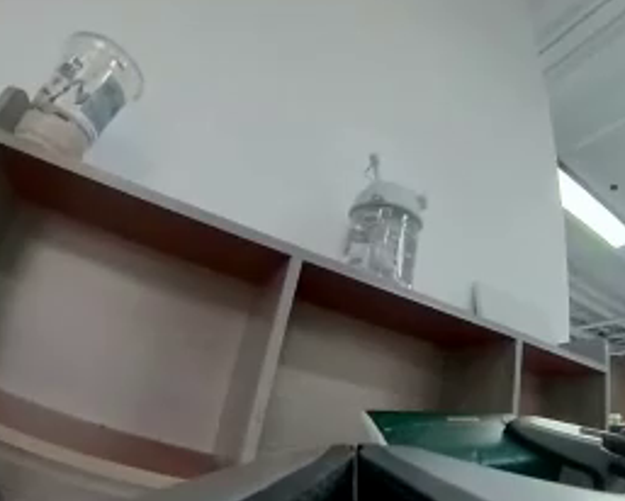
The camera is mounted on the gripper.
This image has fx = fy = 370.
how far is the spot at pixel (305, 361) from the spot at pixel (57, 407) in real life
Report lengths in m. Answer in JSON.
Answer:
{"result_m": 0.281}
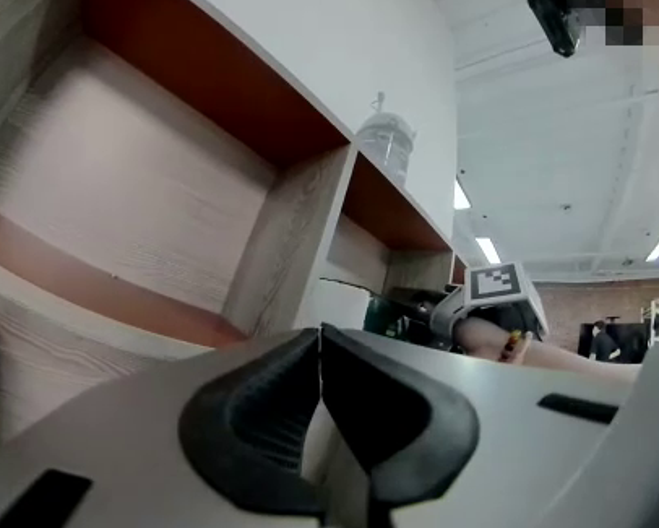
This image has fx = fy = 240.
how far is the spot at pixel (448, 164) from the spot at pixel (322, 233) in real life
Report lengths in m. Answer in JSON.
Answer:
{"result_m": 0.781}
